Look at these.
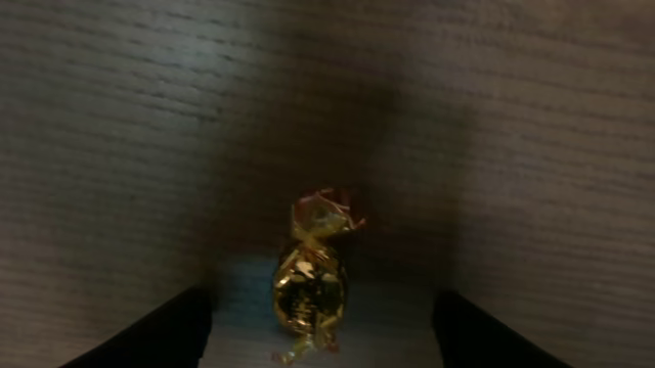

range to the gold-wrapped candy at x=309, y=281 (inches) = 3.5
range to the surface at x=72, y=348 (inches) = 4.1
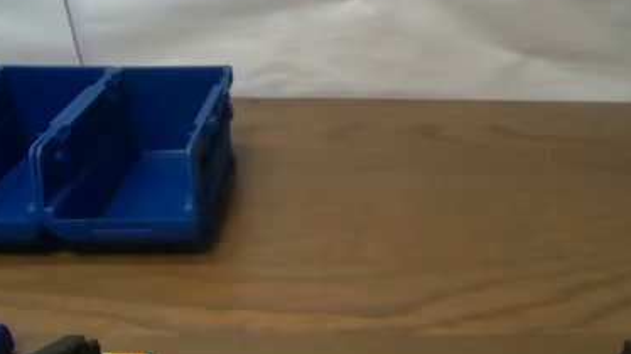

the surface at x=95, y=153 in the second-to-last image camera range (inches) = 3.4
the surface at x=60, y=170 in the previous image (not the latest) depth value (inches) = 3.4
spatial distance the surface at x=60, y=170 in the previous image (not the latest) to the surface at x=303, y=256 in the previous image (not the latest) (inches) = 2.6
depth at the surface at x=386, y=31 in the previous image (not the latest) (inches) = 3.2
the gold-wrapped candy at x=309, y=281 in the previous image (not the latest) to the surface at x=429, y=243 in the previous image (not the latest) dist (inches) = 1.4
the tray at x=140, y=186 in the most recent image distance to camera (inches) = 18.2
